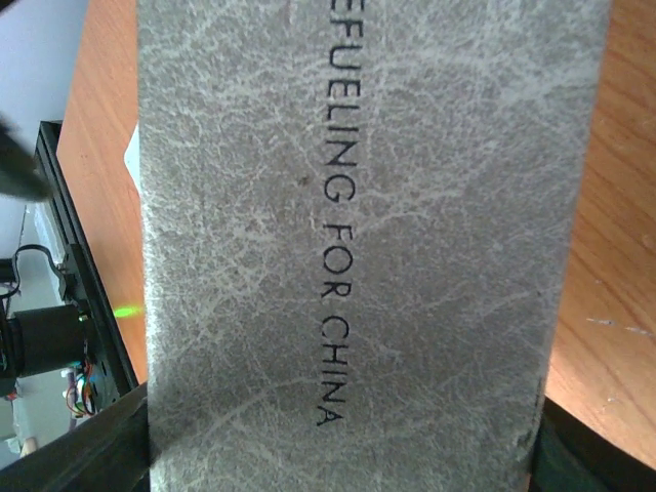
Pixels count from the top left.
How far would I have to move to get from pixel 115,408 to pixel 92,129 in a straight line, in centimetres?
About 42.4 cm
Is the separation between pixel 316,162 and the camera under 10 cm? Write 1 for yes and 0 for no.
1
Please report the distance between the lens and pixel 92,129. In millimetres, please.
About 409 mm
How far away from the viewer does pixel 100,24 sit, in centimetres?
About 37.7 cm
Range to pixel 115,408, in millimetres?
About 68 mm
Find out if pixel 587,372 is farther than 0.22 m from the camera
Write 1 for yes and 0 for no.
0
